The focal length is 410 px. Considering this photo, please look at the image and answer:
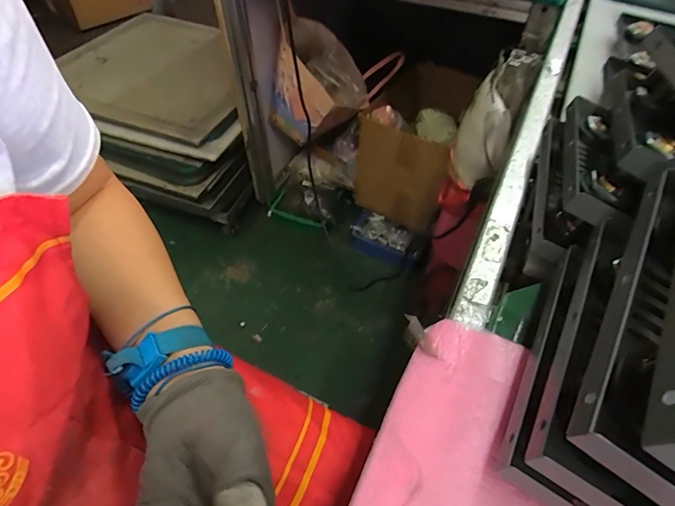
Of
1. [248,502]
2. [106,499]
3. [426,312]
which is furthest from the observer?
[426,312]

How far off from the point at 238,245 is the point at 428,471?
3.613ft

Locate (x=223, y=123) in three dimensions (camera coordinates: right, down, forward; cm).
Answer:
(-30.5, -34.8, 110.9)

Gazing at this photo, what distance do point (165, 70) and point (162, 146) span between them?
0.563m

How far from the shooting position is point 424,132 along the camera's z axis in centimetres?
114.2

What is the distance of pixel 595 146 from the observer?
31.6cm

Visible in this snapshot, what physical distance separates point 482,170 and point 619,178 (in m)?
0.339

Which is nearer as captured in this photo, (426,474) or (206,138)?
(426,474)

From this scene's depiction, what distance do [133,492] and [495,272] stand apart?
0.292 meters

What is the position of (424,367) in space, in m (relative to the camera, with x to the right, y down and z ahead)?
(0.050, 0.067, 0.240)

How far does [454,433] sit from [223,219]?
1.046 meters

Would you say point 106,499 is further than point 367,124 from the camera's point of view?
No

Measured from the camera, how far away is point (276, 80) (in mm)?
1110

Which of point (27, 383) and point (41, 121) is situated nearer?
point (27, 383)

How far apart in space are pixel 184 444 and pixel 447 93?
1.129 m

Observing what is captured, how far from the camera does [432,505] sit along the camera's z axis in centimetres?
19.5

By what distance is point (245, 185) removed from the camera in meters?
1.253

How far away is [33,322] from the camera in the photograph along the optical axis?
21.1 cm

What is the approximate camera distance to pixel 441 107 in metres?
1.197

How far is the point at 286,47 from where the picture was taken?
1052 mm

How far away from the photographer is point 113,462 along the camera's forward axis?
279 millimetres

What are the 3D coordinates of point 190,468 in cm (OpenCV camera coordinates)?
(-8.3, 12.1, 23.2)

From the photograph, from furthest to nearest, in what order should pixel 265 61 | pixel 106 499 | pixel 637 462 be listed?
pixel 265 61
pixel 106 499
pixel 637 462
